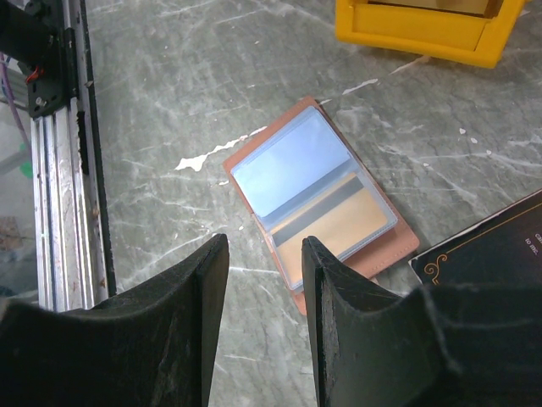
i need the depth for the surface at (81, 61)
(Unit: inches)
17.6
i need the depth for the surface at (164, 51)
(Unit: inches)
15.2
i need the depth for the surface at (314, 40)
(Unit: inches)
12.2
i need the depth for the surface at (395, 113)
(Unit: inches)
10.6
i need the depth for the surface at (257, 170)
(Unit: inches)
11.7
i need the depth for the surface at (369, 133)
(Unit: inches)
10.9
